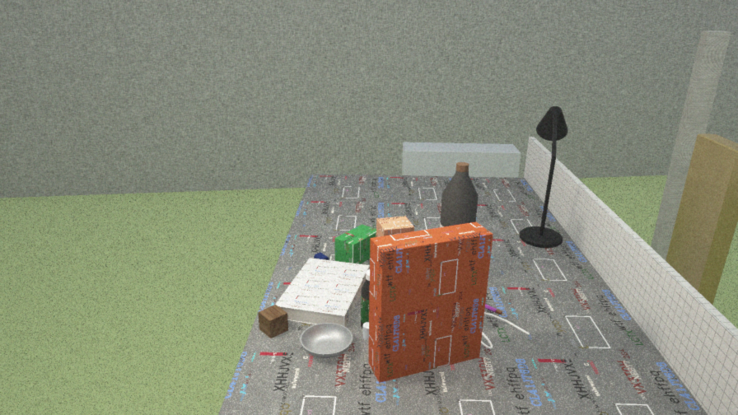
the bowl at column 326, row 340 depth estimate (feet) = 4
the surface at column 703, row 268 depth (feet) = 6
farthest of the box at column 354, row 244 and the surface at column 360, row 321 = box at column 354, row 244
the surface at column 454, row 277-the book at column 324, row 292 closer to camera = surface at column 454, row 277
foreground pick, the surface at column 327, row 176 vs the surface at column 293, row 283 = surface at column 293, row 283
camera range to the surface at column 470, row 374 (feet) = 3
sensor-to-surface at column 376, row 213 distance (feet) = 6
